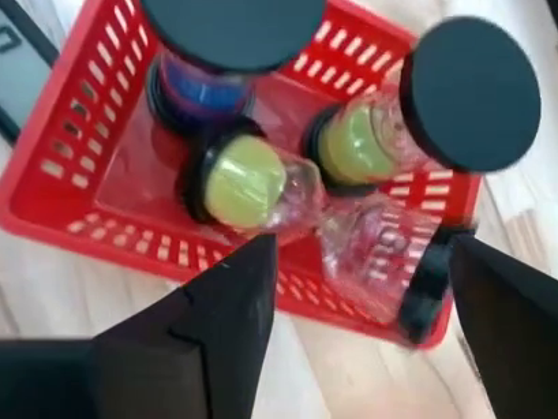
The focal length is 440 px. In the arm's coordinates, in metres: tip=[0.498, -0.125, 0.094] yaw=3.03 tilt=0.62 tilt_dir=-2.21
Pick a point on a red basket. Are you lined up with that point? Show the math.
Red basket: at (64, 163)
Going straight down, the gripper lands at: (270, 249)
Gap right in the picture ≈ -0.079 m
Gap up in the picture ≈ 0.028 m
Picture right, in the arm's axes = (cos(yaw), sin(yaw)) = (cos(3.03), sin(3.03)) = (-0.994, 0.111)
Picture up, in the arm's axes = (-sin(yaw), cos(yaw)) = (-0.111, -0.994)
Move = gap right · picture right + gap up · picture up = -0.079 · (-0.994, 0.111) + 0.028 · (-0.111, -0.994) = (0.075, -0.037) m
Goal = tip + move = (0.498, -0.125) + (0.075, -0.037) = (0.573, -0.162) m
Distance to move = √(0.075² + (-0.037)²) = 0.084 m
Lined up (within 0.02 m)? 0.084 ≥ 0.02, so no
